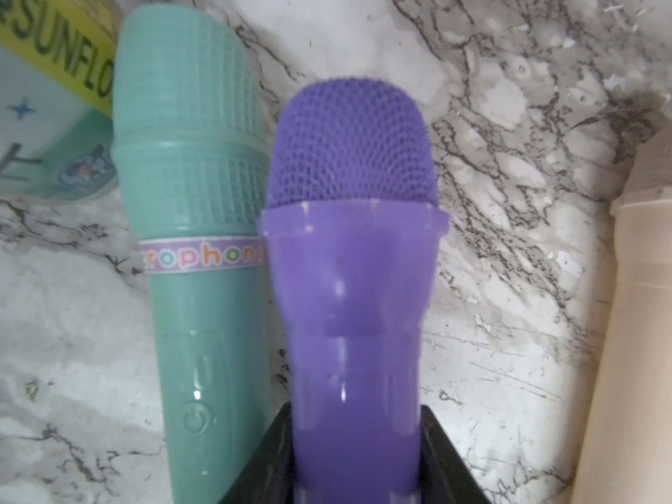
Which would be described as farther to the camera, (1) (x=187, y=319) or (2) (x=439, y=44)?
(2) (x=439, y=44)

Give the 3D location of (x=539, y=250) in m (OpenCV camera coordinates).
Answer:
(0.096, -0.001, 0.127)

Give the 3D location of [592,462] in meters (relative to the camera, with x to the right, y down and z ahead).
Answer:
(0.107, 0.082, 0.109)

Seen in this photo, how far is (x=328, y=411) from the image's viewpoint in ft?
0.22

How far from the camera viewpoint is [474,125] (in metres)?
0.13

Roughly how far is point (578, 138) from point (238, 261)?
0.16m

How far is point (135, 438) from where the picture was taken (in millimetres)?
116

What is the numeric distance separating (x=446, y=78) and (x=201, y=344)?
0.14 meters

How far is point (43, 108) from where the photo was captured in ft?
0.27

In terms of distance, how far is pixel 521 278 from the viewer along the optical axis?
0.412 feet

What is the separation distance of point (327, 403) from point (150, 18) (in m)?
0.10

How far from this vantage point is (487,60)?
128 mm

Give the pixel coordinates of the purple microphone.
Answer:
(353, 279)

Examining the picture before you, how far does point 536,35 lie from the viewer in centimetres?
13.0

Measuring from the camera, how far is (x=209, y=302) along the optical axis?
8.2 cm

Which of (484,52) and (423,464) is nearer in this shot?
(423,464)

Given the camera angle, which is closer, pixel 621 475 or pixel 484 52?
pixel 621 475

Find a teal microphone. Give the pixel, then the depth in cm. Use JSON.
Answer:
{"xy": [190, 305], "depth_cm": 8.1}

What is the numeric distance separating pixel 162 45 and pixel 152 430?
0.416 ft
